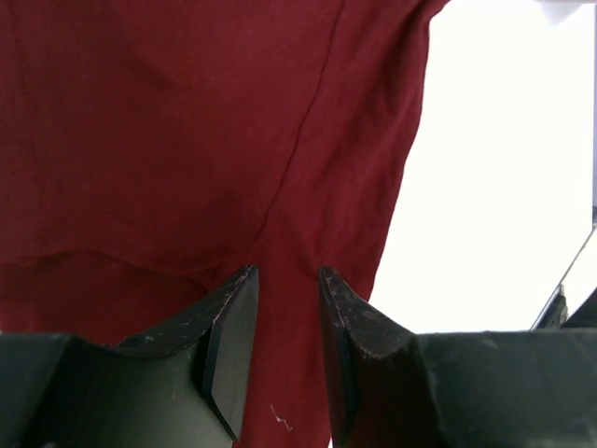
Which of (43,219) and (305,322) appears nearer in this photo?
(43,219)

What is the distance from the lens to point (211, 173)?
0.180 meters

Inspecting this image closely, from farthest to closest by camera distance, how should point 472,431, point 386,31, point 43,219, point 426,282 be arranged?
1. point 426,282
2. point 386,31
3. point 43,219
4. point 472,431

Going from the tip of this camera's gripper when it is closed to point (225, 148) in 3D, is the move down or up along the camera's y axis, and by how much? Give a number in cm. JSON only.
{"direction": "up", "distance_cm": 5.6}

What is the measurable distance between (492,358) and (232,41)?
178mm

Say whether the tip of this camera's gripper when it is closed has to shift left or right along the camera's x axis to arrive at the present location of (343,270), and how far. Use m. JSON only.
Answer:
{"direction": "right", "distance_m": 0.036}

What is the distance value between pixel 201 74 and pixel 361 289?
176 mm

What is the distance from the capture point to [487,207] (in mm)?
378

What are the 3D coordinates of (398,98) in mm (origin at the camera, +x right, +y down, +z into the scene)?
(64, -86, 239)

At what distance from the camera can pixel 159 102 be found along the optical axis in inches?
6.23

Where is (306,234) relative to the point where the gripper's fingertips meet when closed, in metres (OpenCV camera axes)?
(0.009, -0.013, 0.077)

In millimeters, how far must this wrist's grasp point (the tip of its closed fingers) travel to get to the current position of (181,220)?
61

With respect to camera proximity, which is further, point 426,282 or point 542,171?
point 542,171

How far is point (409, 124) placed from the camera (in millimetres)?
253

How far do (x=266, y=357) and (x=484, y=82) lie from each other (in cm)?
29.8

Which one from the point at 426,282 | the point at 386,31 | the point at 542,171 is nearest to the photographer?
the point at 386,31

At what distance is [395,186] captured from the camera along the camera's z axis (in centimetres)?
26.0

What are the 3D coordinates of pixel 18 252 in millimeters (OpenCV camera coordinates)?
(-108, 9, 138)

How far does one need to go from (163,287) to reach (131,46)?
107 mm

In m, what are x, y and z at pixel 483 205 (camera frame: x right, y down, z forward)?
(0.188, -0.024, 0.374)

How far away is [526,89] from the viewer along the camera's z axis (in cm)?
37.6

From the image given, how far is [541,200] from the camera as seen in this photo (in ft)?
1.519

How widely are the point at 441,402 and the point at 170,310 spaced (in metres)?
0.171

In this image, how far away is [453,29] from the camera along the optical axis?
0.927ft

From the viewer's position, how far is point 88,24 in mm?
136

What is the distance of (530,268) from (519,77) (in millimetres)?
258

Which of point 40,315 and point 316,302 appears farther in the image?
point 316,302
